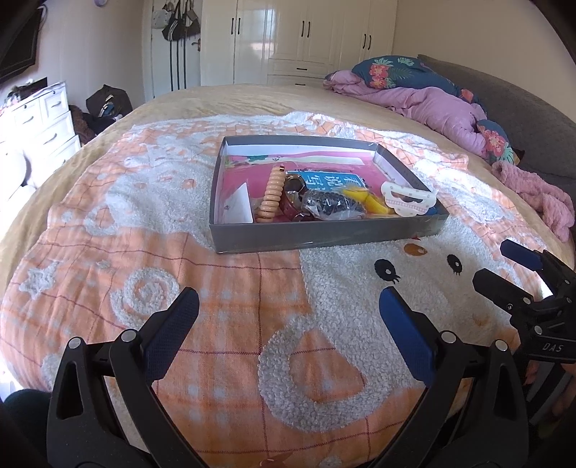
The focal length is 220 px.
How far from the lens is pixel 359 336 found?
0.160 m

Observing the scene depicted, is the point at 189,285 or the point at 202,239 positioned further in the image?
the point at 202,239

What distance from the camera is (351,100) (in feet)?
3.806

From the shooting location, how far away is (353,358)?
5.73 inches

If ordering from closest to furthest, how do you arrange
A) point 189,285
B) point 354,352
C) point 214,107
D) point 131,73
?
point 354,352, point 189,285, point 214,107, point 131,73

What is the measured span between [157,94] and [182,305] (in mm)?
3638

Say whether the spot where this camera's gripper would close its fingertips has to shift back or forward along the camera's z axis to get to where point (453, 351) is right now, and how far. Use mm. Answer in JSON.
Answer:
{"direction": "back", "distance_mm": 78}

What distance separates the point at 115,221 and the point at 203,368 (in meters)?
0.224

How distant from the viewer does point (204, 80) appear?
2.052 metres

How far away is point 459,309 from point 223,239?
9.97 inches

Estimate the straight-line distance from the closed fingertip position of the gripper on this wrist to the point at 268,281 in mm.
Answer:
66

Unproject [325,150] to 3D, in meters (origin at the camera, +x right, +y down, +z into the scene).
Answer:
(0.072, -0.149, 0.398)

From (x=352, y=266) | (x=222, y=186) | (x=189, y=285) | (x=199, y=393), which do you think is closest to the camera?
(x=199, y=393)

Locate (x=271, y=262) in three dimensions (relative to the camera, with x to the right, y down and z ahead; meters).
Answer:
(-0.015, 0.031, 0.211)

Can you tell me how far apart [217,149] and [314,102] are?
2.442 ft

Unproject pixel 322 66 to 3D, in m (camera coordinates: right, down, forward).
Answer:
(0.419, -1.980, 2.132)

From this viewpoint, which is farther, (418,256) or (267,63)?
(267,63)

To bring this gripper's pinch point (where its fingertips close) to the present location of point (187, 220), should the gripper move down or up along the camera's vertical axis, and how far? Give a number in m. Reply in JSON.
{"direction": "up", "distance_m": 0.045}

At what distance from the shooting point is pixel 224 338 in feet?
0.482

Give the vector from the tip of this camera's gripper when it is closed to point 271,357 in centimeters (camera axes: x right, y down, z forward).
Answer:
(-1.2, 5.8, 1.1)

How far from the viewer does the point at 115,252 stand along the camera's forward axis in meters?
0.193

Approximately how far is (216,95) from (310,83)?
1.845m

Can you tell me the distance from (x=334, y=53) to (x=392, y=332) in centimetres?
296.5

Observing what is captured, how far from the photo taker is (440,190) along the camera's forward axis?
36.8 centimetres

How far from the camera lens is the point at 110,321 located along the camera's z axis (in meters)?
0.133

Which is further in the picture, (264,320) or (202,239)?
(202,239)

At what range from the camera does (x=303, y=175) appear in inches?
13.07
